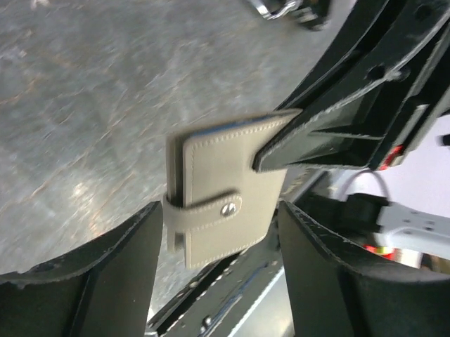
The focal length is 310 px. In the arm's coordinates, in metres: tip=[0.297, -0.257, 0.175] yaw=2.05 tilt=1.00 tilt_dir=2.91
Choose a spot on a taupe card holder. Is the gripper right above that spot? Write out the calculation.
Taupe card holder: at (220, 199)
Going straight down, the gripper lands at: (188, 197)
Error right in the picture ~ 0.020 m
Error up in the picture ~ -0.005 m
Picture right, in the arm's axes = (cos(yaw), sin(yaw)) = (cos(2.05), sin(2.05)) = (-0.461, 0.887)
Picture up, in the arm's axes = (-sin(yaw), cos(yaw)) = (-0.887, -0.461)
Move = error right * picture right + error up * picture up = 0.020 * (-0.461, 0.887) + (-0.005) * (-0.887, -0.461) = (-0.005, 0.020) m
Target = tip + move = (0.297, -0.257) + (-0.005, 0.020) = (0.292, -0.237) m
Length of the move = sqrt((-0.005)**2 + 0.020**2) = 0.021 m
Lined up (within 0.02 m)? 0.021 >= 0.02, so no
